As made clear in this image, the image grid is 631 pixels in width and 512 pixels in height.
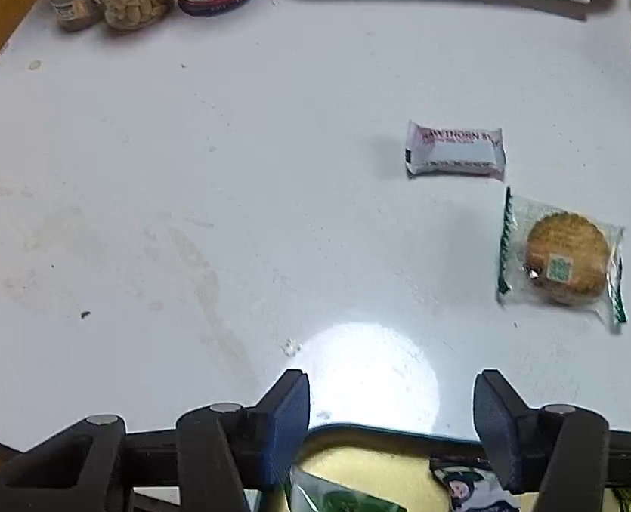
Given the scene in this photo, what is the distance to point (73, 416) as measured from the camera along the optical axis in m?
0.307

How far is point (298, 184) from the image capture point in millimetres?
359

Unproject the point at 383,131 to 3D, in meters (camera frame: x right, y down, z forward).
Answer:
(0.045, -0.085, 0.372)

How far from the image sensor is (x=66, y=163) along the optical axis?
1.288ft

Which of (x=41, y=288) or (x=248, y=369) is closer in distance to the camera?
(x=248, y=369)

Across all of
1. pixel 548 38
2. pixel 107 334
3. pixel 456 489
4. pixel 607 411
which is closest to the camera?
pixel 456 489

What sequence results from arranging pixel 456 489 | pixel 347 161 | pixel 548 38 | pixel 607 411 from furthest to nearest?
pixel 548 38 → pixel 347 161 → pixel 607 411 → pixel 456 489

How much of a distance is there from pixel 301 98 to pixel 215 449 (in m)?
0.337

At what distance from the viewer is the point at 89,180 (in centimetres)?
38.2

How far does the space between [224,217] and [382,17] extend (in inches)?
8.38

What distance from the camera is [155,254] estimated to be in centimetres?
34.8

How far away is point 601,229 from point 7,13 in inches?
46.59

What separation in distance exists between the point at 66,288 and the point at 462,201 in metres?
0.262

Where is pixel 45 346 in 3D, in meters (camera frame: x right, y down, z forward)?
(-0.174, 0.057, 0.328)

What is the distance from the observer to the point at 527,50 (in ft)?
1.301

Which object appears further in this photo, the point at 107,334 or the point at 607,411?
the point at 107,334

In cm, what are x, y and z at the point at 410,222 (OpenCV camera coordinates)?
(5.8, -2.1, 33.8)

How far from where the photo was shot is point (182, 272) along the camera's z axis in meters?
0.340

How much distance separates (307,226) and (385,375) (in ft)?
0.341

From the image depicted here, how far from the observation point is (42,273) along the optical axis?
35.2 cm

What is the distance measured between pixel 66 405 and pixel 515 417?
285 mm

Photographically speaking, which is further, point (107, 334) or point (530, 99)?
point (530, 99)

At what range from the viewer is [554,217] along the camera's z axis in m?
0.306
